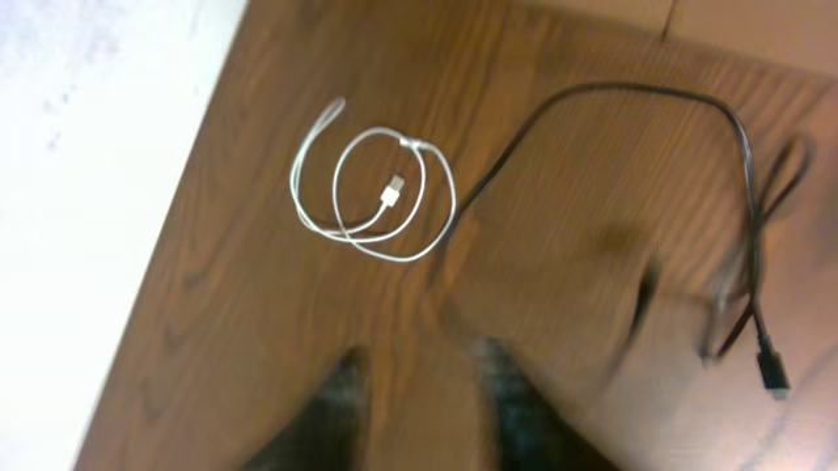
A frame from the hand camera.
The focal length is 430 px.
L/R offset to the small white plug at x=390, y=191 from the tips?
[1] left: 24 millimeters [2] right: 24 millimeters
1
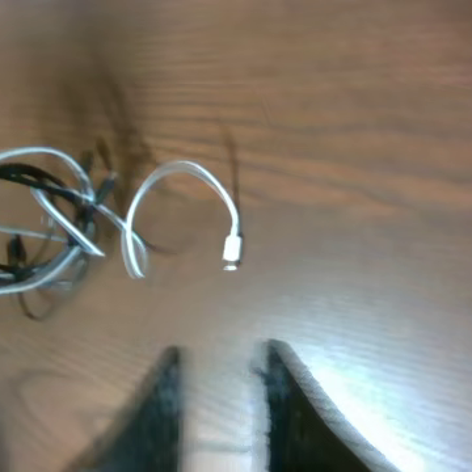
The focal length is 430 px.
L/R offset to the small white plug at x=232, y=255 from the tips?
Right: 12 millimeters
